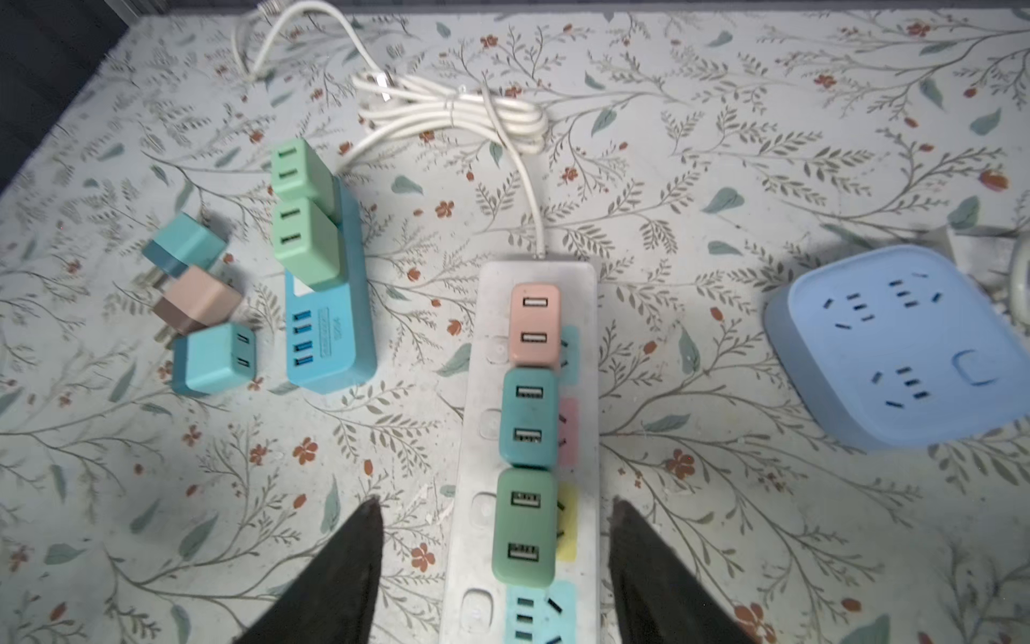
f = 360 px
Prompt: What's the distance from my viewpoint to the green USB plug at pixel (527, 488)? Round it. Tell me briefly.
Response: The green USB plug at pixel (527, 488) lies at roughly 15 cm from the camera.

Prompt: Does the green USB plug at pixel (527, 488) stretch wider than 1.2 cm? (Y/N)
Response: Y

